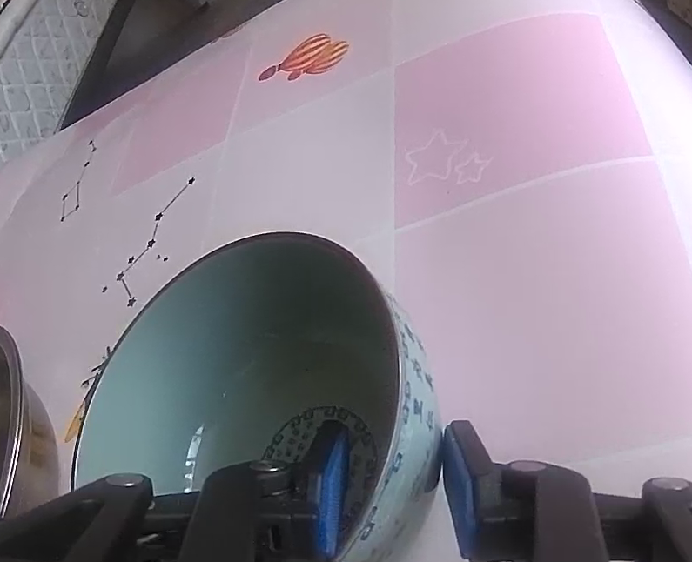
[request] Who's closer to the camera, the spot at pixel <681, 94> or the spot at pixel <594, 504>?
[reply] the spot at pixel <594, 504>
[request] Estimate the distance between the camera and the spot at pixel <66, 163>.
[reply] 46.3cm
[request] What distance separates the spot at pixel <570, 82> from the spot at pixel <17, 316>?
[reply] 34.5cm
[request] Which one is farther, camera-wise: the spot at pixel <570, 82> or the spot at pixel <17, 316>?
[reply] the spot at pixel <17, 316>
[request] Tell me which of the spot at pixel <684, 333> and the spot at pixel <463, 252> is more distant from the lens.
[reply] the spot at pixel <463, 252>
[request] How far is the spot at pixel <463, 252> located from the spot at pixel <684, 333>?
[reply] 8.0cm
